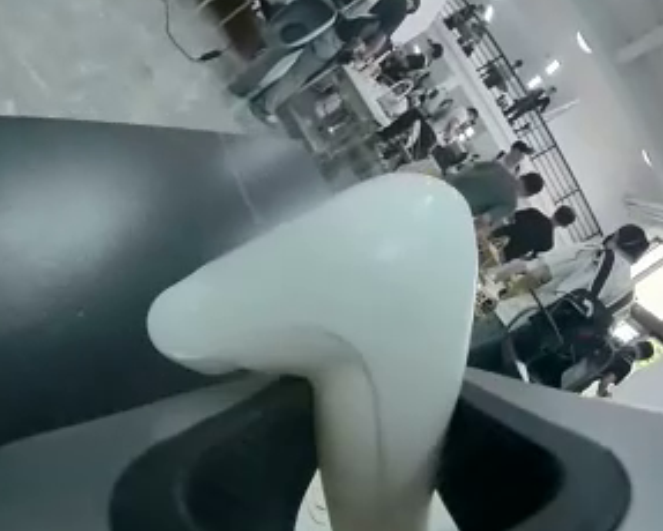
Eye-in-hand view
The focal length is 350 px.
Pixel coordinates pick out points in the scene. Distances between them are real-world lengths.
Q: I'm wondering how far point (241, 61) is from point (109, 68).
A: 1.59 metres
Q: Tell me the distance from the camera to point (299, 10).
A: 1.85 metres, roughly.
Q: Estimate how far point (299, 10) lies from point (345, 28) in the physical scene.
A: roughly 0.33 metres
